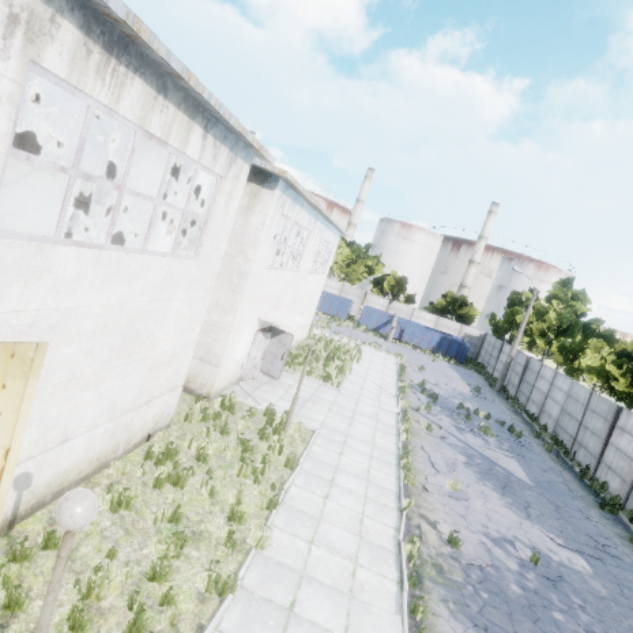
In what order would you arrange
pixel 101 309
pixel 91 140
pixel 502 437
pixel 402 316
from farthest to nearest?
pixel 402 316, pixel 502 437, pixel 91 140, pixel 101 309

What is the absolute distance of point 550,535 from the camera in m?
13.9

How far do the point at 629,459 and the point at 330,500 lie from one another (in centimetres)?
1563

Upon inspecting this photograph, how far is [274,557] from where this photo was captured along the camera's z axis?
29.0ft

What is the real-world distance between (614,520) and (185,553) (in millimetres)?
16793

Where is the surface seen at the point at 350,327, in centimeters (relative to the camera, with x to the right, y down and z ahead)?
(351, 104, 4601)

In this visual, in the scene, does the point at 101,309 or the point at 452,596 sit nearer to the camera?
the point at 101,309

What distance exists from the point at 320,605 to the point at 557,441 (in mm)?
22359

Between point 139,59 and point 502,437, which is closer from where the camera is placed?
point 139,59

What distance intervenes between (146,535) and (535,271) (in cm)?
8304

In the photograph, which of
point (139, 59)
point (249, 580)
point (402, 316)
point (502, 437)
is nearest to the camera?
point (139, 59)

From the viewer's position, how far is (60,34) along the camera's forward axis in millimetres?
4953

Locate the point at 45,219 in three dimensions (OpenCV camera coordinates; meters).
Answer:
(-7.96, -2.86, 12.49)

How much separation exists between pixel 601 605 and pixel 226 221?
44.1 feet

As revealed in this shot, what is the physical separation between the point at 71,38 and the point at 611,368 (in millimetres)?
32462

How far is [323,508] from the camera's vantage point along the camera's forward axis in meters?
11.1

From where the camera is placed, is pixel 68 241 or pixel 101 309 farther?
pixel 101 309

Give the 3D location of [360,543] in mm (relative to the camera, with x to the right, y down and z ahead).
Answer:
(984, 5205, 10240)

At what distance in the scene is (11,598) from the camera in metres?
5.99

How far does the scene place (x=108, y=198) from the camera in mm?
12081

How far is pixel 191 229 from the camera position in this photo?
38.4 feet

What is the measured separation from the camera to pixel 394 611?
8.55 m

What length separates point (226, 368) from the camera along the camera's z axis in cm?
1565
